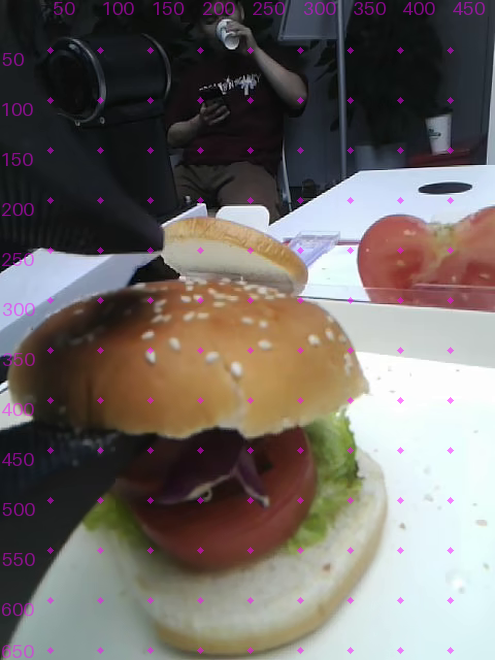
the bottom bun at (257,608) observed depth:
121 mm
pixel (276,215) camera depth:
1676 mm
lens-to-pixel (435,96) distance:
2685 mm
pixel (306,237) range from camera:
440 mm
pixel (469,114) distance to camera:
2693 mm
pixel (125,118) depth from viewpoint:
430 mm
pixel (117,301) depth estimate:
109 mm
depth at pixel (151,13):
2844 mm
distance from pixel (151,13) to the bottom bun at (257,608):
3351 mm
